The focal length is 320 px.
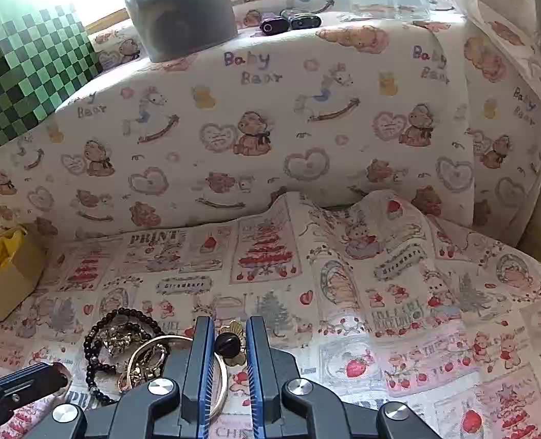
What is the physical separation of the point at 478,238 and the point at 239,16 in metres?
0.297

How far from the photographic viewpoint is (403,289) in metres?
0.194

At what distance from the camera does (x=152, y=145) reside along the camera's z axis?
234mm

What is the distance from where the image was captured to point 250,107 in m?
0.217

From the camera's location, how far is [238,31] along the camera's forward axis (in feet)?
0.792

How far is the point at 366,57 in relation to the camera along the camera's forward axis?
191 millimetres

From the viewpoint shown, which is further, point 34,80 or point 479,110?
point 479,110

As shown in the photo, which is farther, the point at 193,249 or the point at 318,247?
the point at 193,249

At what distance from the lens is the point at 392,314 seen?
186 millimetres

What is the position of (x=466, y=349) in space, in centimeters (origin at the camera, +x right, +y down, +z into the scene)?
(11.5, 7.0, 14.3)

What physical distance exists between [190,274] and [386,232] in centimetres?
15.2

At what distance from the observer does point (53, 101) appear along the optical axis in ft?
0.667

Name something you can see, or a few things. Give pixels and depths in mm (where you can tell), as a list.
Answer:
- dark jar [183,16]: 189 mm
- black bead [229,344]: 111 mm
- bead bracelet [111,339]
- bangle [224,381]

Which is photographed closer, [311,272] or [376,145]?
[311,272]

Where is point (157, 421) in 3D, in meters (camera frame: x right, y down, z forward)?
(-0.026, 0.048, 0.060)

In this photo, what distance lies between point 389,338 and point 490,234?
0.681 feet

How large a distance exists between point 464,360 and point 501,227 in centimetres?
20.3

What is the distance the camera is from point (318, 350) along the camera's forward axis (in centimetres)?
16.6
